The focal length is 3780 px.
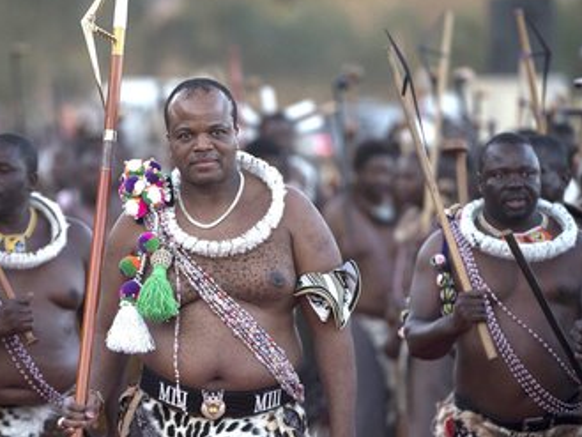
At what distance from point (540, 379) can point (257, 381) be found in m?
2.74

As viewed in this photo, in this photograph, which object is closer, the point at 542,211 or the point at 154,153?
the point at 542,211

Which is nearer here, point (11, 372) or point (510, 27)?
point (11, 372)

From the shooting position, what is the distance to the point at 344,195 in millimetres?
27479

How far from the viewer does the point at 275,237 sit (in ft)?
46.9

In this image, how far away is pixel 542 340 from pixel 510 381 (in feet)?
0.75

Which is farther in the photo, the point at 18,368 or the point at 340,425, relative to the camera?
the point at 18,368

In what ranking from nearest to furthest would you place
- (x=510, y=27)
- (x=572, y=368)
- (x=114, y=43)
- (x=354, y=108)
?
(x=114, y=43) → (x=572, y=368) → (x=510, y=27) → (x=354, y=108)

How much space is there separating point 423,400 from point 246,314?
35.0ft

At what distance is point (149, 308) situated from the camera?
14.0m

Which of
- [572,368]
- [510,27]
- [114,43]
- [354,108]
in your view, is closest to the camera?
[114,43]

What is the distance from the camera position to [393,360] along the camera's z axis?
26.2 meters

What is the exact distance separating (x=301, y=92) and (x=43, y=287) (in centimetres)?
5800

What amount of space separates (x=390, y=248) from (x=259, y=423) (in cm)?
1257

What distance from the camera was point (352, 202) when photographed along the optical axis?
27199 mm

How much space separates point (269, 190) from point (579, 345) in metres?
1.80

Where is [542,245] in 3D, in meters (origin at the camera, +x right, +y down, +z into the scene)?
(1.10, 0.12, 16.60)

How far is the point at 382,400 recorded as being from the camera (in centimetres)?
2621

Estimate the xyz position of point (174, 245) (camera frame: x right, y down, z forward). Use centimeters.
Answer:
(-44, 10, 1432)

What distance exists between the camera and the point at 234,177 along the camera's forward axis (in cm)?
1451

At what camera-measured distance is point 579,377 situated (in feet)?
53.4

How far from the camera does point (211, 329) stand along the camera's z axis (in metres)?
14.2

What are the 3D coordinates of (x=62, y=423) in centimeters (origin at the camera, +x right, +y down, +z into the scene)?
(-82, 74, 1362)
